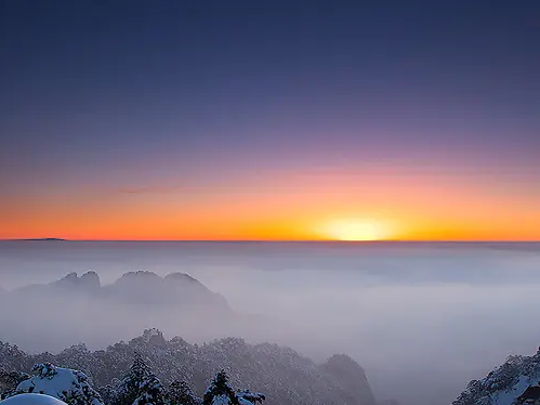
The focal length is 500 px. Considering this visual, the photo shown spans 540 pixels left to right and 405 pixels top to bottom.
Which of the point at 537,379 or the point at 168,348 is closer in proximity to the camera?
the point at 537,379

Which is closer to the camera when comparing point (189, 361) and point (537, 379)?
point (537, 379)

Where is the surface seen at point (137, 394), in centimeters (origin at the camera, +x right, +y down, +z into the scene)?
(-612, 894, 2354)

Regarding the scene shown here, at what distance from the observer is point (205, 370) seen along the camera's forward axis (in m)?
71.2

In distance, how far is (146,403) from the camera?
68.6 feet

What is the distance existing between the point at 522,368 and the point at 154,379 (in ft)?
93.5

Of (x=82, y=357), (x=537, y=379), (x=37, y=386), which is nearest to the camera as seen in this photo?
(x=37, y=386)

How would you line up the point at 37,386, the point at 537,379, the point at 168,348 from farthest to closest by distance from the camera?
the point at 168,348 → the point at 537,379 → the point at 37,386

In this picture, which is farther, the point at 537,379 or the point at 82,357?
the point at 82,357

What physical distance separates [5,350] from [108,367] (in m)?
12.1

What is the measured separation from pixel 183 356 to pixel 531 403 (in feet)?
170

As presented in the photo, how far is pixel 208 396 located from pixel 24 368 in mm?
49328

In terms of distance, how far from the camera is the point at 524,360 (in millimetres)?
39876

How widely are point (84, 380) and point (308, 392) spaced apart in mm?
60952

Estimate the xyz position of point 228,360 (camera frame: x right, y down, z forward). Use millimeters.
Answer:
(-6244, 24238, 77015)

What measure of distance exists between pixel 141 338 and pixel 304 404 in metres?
28.0

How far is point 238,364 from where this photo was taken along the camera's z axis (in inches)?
3058

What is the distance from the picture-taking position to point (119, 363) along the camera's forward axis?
6606cm

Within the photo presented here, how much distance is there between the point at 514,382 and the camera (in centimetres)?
3522

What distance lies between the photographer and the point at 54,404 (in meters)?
11.5

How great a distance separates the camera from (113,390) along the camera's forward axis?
3701 centimetres

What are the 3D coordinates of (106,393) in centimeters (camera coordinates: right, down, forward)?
(-1189, 1395, 3707)

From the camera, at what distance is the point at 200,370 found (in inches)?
2796
